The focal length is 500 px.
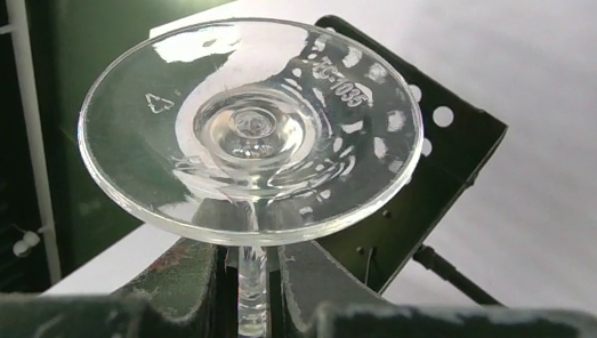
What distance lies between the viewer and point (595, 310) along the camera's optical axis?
2.434 ft

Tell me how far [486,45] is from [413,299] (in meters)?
0.519

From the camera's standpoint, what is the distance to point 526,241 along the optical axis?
756 millimetres

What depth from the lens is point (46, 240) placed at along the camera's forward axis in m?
2.466

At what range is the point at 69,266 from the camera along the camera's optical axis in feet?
8.848

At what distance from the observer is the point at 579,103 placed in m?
0.616

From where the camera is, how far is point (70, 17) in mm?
1667

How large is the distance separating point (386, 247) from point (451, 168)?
13.0 centimetres

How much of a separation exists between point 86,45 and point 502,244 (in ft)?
4.939

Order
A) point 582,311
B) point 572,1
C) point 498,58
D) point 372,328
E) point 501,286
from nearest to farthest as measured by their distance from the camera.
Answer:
point 372,328
point 572,1
point 498,58
point 582,311
point 501,286

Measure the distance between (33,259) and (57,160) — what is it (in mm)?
761

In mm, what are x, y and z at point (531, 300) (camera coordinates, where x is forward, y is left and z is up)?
(801, -359, -202)

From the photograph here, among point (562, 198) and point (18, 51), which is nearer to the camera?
point (562, 198)

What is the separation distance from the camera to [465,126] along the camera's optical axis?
1.770ft

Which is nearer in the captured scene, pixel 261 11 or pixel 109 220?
pixel 261 11

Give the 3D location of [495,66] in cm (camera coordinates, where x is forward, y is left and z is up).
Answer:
(65.4, -25.8, 13.5)

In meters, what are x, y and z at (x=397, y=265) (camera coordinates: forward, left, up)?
(0.608, -0.117, -0.114)

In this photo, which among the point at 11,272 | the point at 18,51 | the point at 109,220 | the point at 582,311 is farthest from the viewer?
the point at 11,272

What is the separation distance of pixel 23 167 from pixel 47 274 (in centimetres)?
86.4

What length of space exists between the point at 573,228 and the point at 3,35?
5.856ft

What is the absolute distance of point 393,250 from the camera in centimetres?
61.1

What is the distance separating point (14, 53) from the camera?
1.696 m

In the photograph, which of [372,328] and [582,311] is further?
[582,311]
